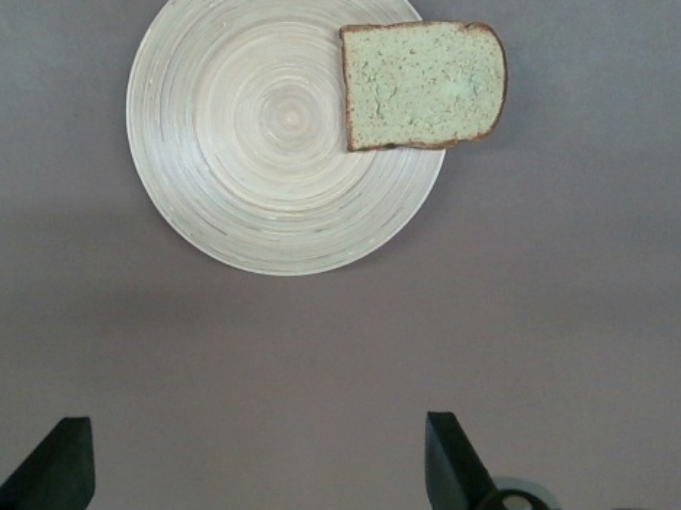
(1) How far off is the bread at column 424, row 86 from whoever took this picture? [inches] Just the number.
Solution: 19.5
(2) width check, the bread at column 424, row 86 vs 4 in: is it wider
(Y/N)
Solution: Y
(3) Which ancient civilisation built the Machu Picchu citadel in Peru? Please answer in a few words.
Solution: The Inca civilisation
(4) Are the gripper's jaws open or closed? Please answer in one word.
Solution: Open
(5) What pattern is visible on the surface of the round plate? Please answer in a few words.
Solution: Concentric rings
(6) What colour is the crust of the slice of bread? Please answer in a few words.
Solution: Brown
